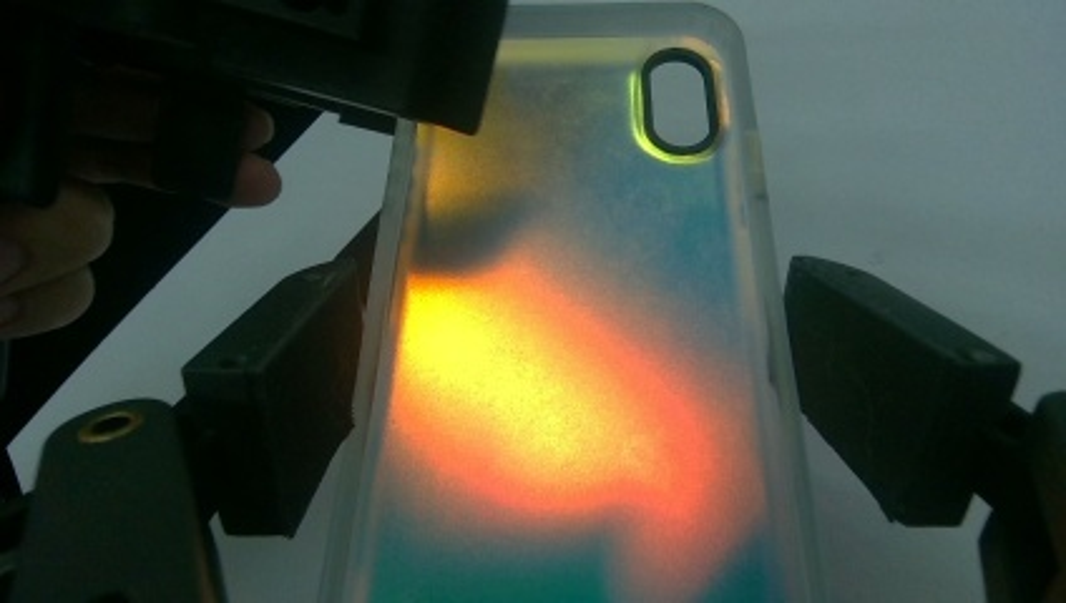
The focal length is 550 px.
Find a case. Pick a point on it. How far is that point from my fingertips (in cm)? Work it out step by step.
Where the fingertips would meet: at (575, 333), depth: about 11.2 cm
Case: at (574, 471), depth: about 7.7 cm
Ahead = object depth - fingertip depth = 7.7 - 11.2 = -3.5 cm
Right of the fingertips: about -0.3 cm
Down from the fingertips: about 1.7 cm
Straight-line distance = sqrt(ahead^2 + right^2 + down^2) = sqrt((-3.5)^2 + (-0.3)^2 + 1.7^2) = 3.9 cm
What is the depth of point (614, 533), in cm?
7.2
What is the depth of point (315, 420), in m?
0.077
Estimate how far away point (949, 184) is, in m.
0.156
